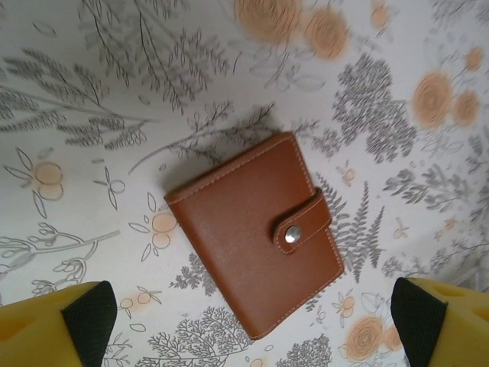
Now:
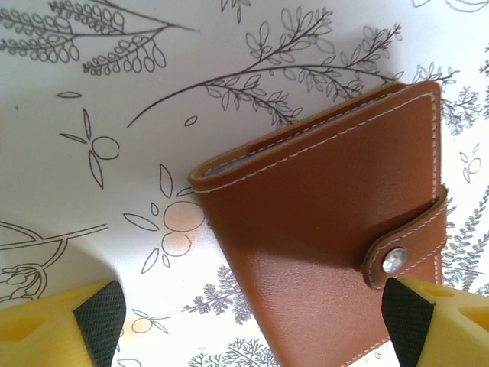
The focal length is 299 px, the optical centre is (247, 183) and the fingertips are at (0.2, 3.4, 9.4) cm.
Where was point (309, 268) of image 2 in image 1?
[241, 245]
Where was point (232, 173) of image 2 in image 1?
[186, 191]
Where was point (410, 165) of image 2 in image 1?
[289, 177]
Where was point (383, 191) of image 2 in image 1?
[277, 194]
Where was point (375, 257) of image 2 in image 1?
[278, 232]
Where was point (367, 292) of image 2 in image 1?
[280, 257]
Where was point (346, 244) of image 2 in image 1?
[259, 227]
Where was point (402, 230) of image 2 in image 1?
[293, 215]
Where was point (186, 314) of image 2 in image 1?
[171, 289]
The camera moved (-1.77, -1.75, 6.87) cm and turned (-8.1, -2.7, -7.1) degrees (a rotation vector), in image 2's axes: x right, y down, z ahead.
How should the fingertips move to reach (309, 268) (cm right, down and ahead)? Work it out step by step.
In image 1: (241, 245)
Lens distortion: small
Without the rotation = (241, 245) rotated by (8.1, 2.7, 7.1) degrees = (250, 202)
Parallax in y = 202 - 268 = -66 px
Pixels from centre = 202 - 183 = 19 px
Depth = (focal length * move down - pixels from centre * move ahead) / parallax = (299 * (-1.75) - 19 * 6.87) / (-66) = (-523.25 - 130.53) / (-66) = -653.78 / (-66) = 9.9 cm
Right of the camera = (x - centre x) * depth / focal length = (309 - 247) * 9.9 / 299 = 2.1 cm
Down from the camera = (y - centre y) * depth / focal length = (268 - 183) * 9.9 / 299 = 2.8 cm
Offset = (right, down, depth) - fingertips = (2.1, 2.8, 9.9) - (0.2, 3.4, 9.4) = (1.9, -0.6, 0.5) cm
Between the fingers? maybe
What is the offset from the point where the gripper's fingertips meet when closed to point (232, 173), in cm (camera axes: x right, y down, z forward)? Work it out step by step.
In image 1: (186, 191)
Lens distortion: small
Without the rotation = (186, 191) rotated by (8.1, 2.7, 7.1) degrees = (202, 142)
Parallax in y = 142 - 173 = -31 px
Pixels from centre = 142 - 183 = -41 px
Depth = (focal length * move down - pixels from centre * move ahead) / parallax = (299 * (-1.75) - (-41) * 6.87) / (-31) = (-523.25 - (-281.67)) / (-31) = -241.58 / (-31) = 7.8 cm
Right of the camera = (x - centre x) * depth / focal length = (232 - 247) * 7.8 / 299 = -0.4 cm
Down from the camera = (y - centre y) * depth / focal length = (173 - 183) * 7.8 / 299 = -0.3 cm
Offset = (right, down, depth) - fingertips = (-0.4, -0.3, 7.8) - (0.2, 3.4, 9.4) = (-0.6, -3.7, -1.6) cm
Between the fingers? no
